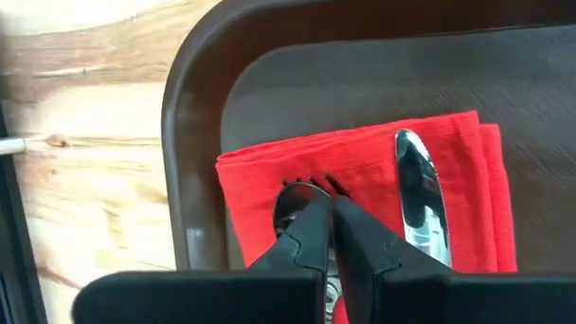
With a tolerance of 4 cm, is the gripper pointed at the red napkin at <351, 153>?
Yes
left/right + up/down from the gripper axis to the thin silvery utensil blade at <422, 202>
3 cm to the right and 0 cm up.
